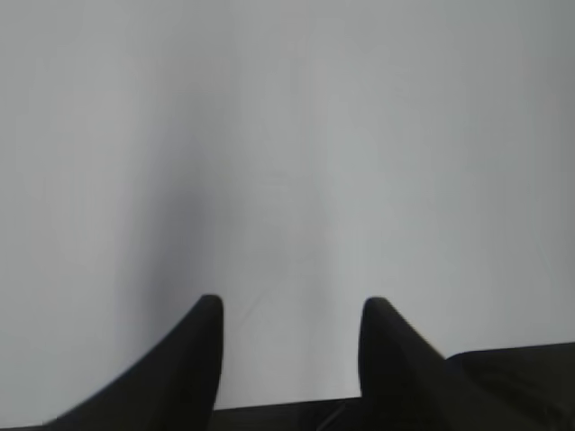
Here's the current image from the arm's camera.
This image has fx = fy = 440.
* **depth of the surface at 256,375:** 338 millimetres
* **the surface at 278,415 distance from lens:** 329 millimetres
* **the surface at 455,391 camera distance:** 78 millimetres
